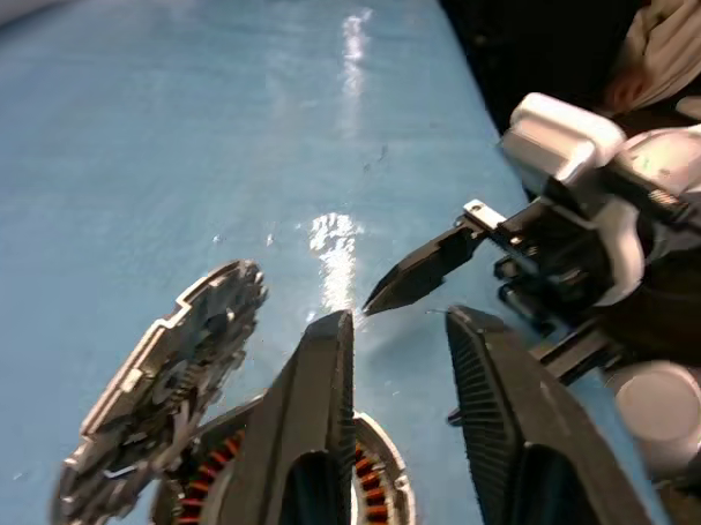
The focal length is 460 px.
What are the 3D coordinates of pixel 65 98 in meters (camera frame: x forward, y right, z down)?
(0.427, -0.269, -0.155)

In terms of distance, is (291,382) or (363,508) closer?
(291,382)

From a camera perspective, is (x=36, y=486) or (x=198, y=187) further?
(x=198, y=187)

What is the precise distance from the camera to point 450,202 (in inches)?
13.82

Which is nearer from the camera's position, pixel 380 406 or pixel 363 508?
pixel 363 508

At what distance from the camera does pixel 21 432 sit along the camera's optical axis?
216mm

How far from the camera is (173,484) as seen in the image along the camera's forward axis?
0.17 metres

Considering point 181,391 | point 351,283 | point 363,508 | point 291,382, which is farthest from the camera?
point 351,283

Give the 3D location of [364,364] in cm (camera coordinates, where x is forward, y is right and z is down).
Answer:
(24.9, 0.8, 5.6)

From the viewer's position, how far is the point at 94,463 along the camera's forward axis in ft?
0.34

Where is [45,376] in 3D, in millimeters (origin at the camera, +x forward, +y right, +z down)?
(235, -158, 59)

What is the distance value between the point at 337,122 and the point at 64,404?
31.1cm

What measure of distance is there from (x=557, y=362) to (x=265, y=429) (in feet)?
0.61

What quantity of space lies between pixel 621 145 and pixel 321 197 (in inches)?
8.34

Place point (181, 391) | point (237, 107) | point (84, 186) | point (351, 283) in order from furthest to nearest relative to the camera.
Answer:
point (237, 107) > point (84, 186) > point (351, 283) > point (181, 391)

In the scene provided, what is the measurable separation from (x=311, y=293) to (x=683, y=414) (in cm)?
24.0

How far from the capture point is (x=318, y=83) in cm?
47.9

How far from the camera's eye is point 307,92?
46.3cm

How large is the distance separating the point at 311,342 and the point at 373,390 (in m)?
0.16

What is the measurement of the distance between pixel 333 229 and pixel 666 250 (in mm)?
197

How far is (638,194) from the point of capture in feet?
0.56

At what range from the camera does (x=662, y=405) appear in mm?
272

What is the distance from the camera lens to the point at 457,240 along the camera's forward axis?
237 mm
